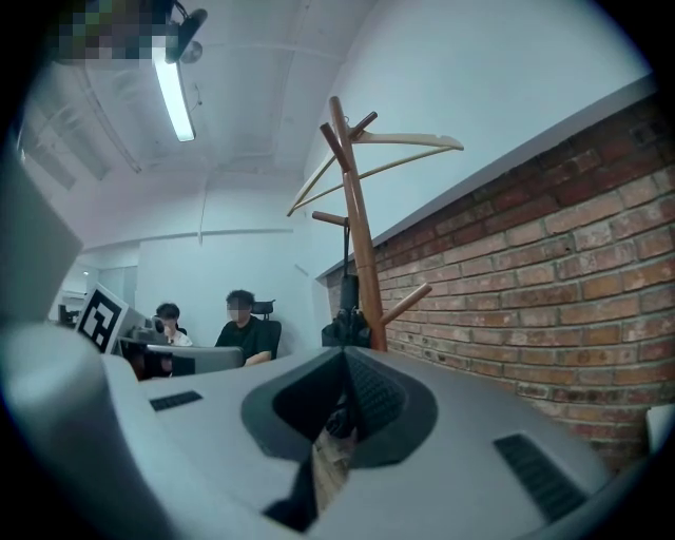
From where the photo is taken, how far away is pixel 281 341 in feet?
5.788

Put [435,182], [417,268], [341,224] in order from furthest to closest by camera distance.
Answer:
[417,268] > [435,182] > [341,224]

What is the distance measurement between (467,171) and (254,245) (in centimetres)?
216.8

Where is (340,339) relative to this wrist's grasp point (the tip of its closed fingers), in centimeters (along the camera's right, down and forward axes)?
(0.5, 5.1, 11.2)

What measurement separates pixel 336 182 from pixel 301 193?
2.816 feet

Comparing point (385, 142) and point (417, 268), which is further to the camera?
point (417, 268)

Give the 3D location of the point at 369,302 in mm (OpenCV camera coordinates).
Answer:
(44, 54, 242)

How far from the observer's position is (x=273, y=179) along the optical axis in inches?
86.39

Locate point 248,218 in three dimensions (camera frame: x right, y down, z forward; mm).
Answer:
(-1273, -670, 1944)

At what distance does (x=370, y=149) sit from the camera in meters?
0.689

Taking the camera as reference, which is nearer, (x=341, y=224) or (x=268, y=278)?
(x=341, y=224)

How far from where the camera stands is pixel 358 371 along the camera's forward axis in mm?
83

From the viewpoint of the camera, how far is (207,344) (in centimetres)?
143.4

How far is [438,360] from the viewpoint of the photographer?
572mm

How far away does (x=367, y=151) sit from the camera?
2.352 feet

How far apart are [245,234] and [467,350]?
2.373m

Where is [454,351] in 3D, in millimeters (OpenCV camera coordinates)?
(443, 331, 506)

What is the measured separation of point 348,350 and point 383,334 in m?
0.153

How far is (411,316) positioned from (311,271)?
152.9 cm

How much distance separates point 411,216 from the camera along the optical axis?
0.549 m

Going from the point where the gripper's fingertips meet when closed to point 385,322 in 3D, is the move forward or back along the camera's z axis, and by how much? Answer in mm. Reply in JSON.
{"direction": "forward", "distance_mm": 126}

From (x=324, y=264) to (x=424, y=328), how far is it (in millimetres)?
1120

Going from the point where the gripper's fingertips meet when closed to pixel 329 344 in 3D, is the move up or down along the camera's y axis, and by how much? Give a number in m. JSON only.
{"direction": "down", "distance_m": 0.062}

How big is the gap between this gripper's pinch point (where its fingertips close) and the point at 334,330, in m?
0.131

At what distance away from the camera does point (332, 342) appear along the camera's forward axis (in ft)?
0.731

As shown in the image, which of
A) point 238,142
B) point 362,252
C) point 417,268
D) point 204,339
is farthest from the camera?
point 238,142

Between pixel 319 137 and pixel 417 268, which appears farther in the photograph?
pixel 319 137
